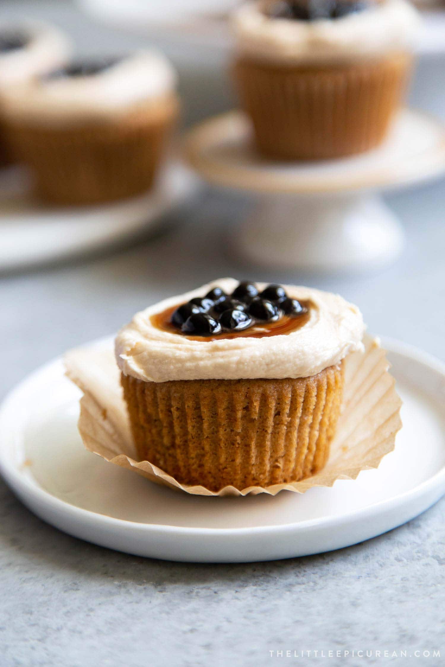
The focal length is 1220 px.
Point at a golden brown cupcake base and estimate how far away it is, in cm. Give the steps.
Position in the image: (235, 427)
Edge pixels: (131, 429), (335, 425)
Apparent span = √((335 − 131)² + (429 − 425)²) = 204 px
Real span ≈ 6.0 cm
Depth = focal length × real span ÷ apparent span = 1220 × 6.0 ÷ 204 = 35.9 cm
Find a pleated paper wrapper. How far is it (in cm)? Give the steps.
Position in the image: (347, 442)
Edge pixels: (81, 413), (401, 423)
Apparent span = √((401 − 81)² + (423 − 413)²) = 320 px
Real span ≈ 10.2 cm
Depth = focal length × real span ÷ apparent span = 1220 × 10.2 ÷ 320 = 38.9 cm
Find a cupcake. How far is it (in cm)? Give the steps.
Position in the image: (237, 382)
Edge pixels: (129, 414), (362, 344)
Apparent span = √((362 − 129)² + (414 − 344)²) = 243 px
Real span ≈ 7.2 cm
Depth = focal length × real span ÷ apparent span = 1220 × 7.2 ÷ 243 = 36.1 cm
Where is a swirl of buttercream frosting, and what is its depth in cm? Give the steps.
Position in the image: (241, 352)
Edge pixels: (115, 354), (363, 332)
Apparent span = √((363 − 115)² + (354 − 332)²) = 249 px
Real span ≈ 7.2 cm
Depth = focal length × real span ÷ apparent span = 1220 × 7.2 ÷ 249 = 35.3 cm
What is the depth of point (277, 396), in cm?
35.5
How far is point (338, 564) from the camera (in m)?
0.341
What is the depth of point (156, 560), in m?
0.345
